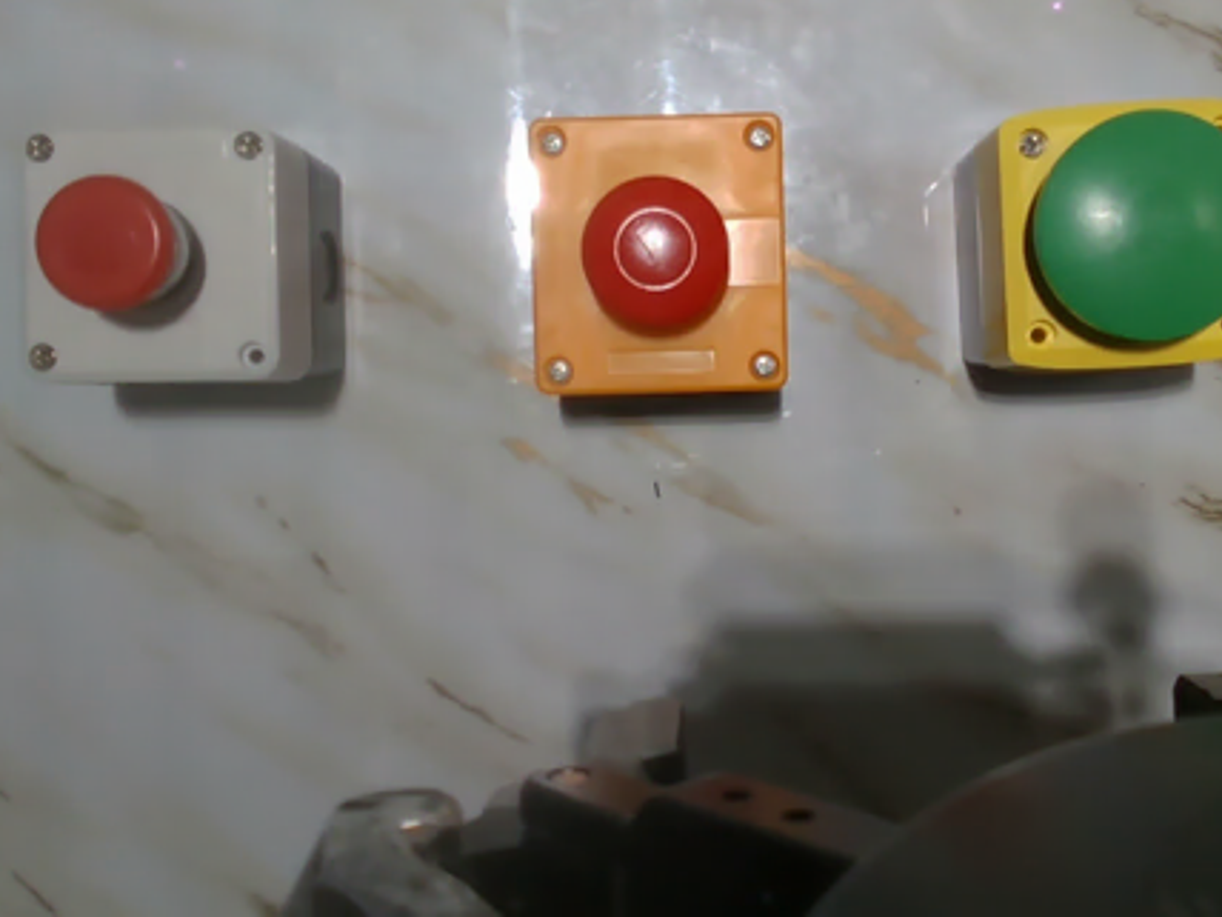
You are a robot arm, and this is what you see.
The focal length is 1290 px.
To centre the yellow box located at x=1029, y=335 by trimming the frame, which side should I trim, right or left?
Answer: Left.
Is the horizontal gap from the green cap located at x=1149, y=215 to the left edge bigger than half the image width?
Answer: Yes.
